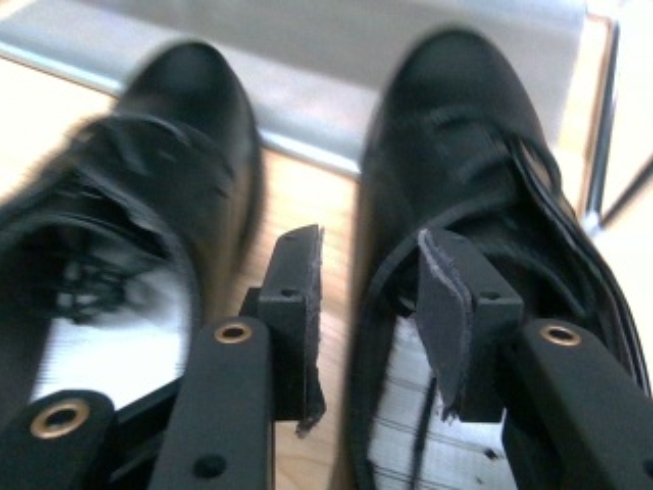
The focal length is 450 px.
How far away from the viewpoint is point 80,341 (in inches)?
7.80

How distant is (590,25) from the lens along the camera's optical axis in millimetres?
361

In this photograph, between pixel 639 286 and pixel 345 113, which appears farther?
pixel 345 113

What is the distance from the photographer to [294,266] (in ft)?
0.290

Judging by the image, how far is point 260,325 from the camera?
0.073 metres

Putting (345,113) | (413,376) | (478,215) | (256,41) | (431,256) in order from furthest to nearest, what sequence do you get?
(256,41) → (345,113) → (413,376) → (478,215) → (431,256)

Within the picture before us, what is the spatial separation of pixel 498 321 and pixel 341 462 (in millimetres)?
124

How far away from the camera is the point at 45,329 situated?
0.184m

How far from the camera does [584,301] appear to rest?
0.120 m

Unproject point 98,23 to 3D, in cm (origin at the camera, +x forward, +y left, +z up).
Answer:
(34.6, 17.9, 17.4)

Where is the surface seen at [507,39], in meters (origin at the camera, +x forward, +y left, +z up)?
(0.345, -0.141, 0.160)

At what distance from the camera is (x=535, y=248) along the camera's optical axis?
0.117 metres

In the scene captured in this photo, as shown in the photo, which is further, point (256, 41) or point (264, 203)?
point (256, 41)

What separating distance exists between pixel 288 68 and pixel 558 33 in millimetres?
218

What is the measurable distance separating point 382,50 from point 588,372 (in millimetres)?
318

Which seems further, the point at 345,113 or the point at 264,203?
the point at 345,113

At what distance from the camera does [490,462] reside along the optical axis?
16.8 cm

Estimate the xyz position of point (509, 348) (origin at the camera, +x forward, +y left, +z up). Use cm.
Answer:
(7.3, -3.0, -1.7)

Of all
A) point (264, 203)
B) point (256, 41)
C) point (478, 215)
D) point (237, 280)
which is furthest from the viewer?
point (256, 41)

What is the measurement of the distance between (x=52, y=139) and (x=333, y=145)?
0.579ft

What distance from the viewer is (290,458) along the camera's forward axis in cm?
17.4

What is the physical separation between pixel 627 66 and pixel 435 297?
0.346 meters

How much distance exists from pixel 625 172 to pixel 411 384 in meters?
0.199
